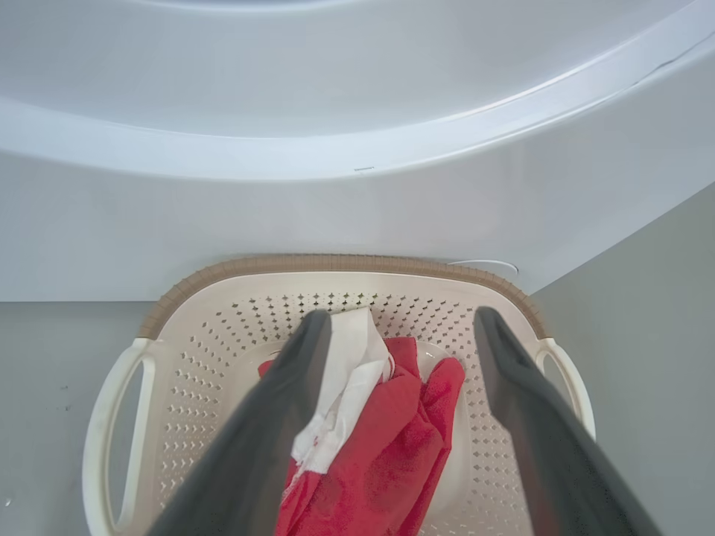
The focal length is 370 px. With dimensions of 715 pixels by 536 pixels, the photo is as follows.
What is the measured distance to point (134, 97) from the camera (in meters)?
0.177

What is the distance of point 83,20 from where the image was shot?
0.483ft

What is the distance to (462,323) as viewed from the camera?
28.4 cm

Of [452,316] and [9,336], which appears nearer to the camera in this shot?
[452,316]

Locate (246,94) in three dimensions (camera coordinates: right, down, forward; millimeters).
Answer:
(-51, -81, 179)

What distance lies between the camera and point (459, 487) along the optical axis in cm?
27.5

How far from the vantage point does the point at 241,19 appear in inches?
5.91

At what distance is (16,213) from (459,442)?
0.338 metres

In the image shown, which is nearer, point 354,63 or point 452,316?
point 354,63

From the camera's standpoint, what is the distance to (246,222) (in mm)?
246

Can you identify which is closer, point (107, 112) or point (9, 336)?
point (107, 112)

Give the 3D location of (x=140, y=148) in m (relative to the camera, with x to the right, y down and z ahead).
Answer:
(-0.107, -0.059, 0.193)

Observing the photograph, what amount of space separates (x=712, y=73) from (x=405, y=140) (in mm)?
148

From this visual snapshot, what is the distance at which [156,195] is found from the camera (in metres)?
0.217

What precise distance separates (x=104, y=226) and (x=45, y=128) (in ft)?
0.242

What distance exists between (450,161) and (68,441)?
39.0 centimetres

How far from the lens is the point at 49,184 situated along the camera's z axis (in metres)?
0.202
